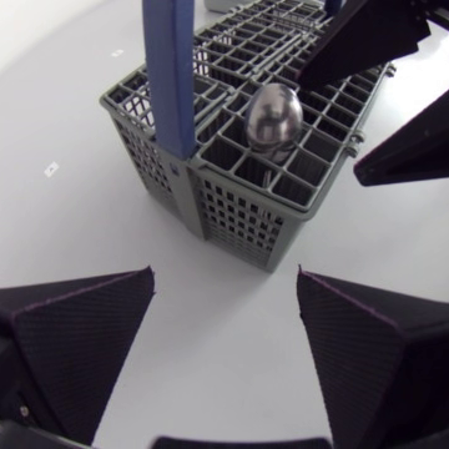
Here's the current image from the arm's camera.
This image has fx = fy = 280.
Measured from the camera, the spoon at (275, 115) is 12.0 centimeters away.
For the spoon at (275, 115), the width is 2.5 centimeters.
